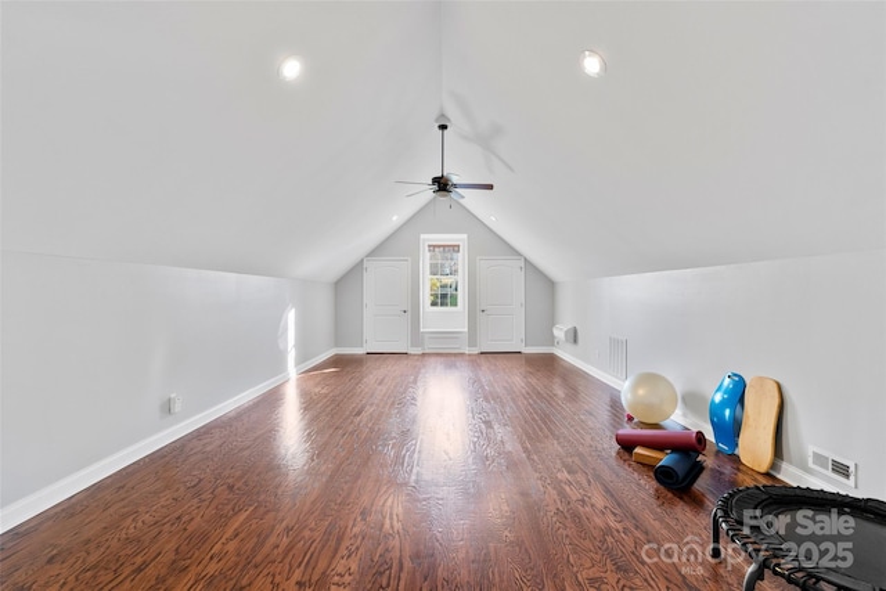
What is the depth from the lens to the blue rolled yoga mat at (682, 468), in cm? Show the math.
Edge pixels: (653, 470), (704, 470)
Actual size parallel to the image plane ≈ 32.1 cm
Size in pixels = 704 - 653 = 51 px
Focal length ≈ 410 px
Distance from the camera = focal length * actual size / size in pixels = 410 * 32.1 / 51 = 258.1 cm
